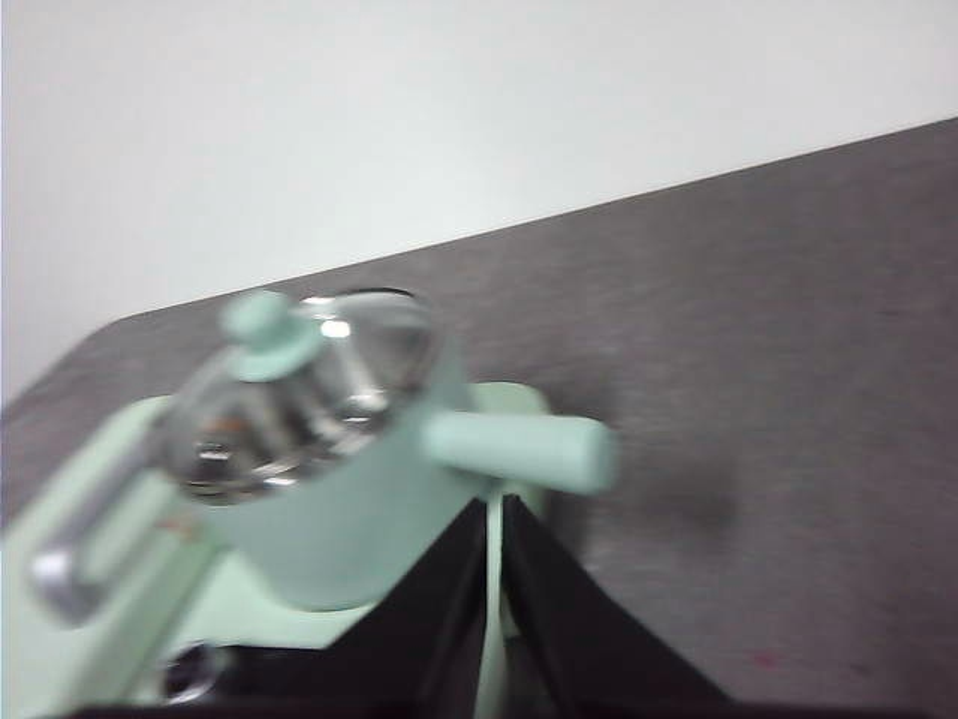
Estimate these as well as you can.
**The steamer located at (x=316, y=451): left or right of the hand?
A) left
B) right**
A)

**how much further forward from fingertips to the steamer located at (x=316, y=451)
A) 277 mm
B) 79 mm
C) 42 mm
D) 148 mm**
D)

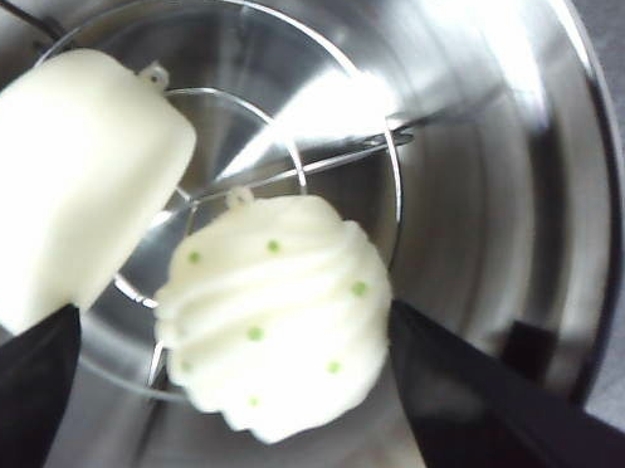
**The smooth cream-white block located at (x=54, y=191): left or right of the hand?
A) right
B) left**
B)

